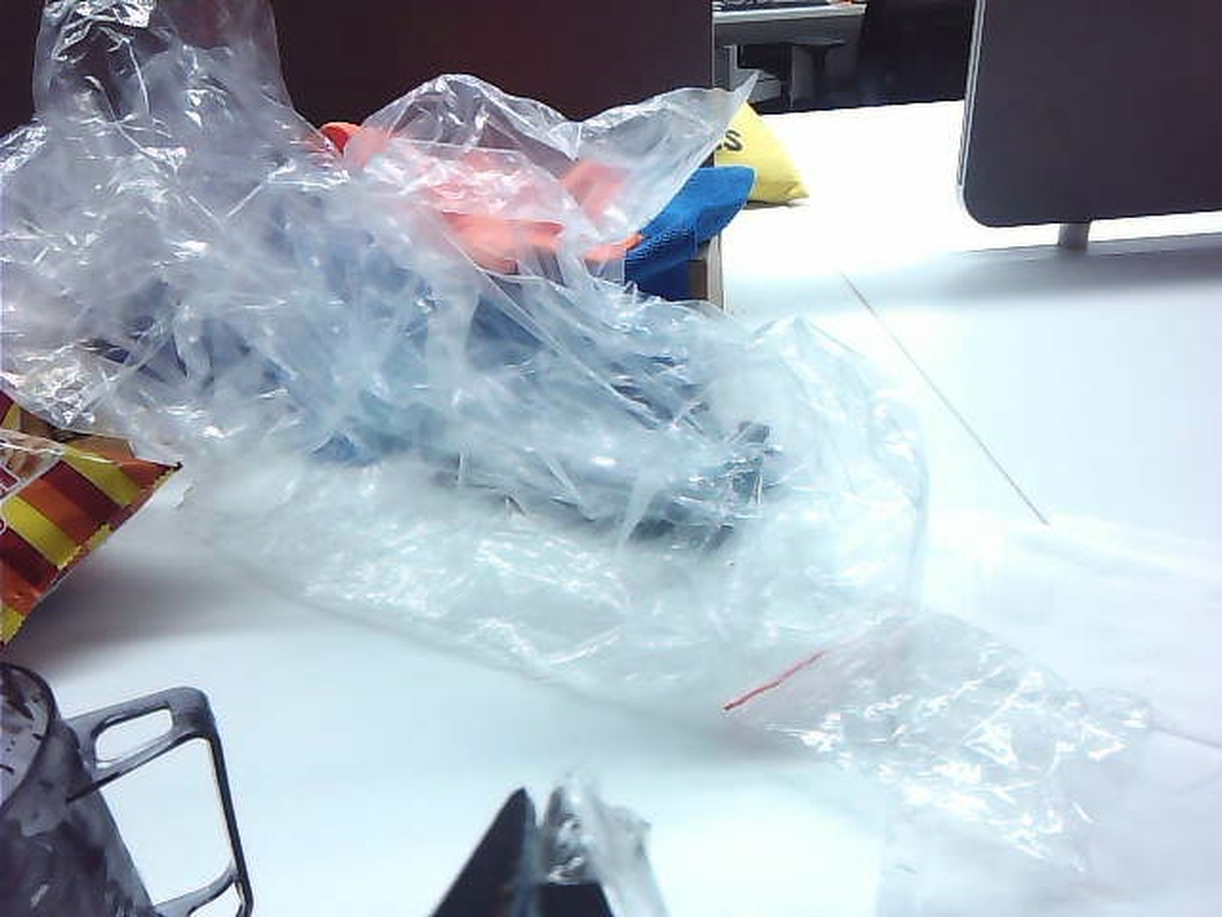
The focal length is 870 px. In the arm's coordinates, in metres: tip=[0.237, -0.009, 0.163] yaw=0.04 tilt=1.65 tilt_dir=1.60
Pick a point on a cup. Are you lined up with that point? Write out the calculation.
Cup: pixel (48, 820)
Spot straight below the gripper: below the image
Gap right in the image: about -0.115 m
Gap up in the image: about 0.055 m
Image right, in the arm's axes = (cos(yaw), sin(yaw)) = (cos(0.04), sin(0.04)) = (0.999, 0.040)
Image up, in the arm's axes = (-sin(yaw), cos(yaw)) = (-0.040, 0.999)
Move = gap right * image right + gap up * image up = -0.115 * (0.999, 0.040) + 0.055 * (-0.040, 0.999) = (-0.117, 0.050) m
New position = tip + move = (0.237, -0.009) + (-0.117, 0.050) = (0.120, 0.041) m
Length of the move = sqrt((-0.117)^2 + 0.050^2) = 0.127 m
Lined up (within 0.02 m)? 0.127 >= 0.02, so no
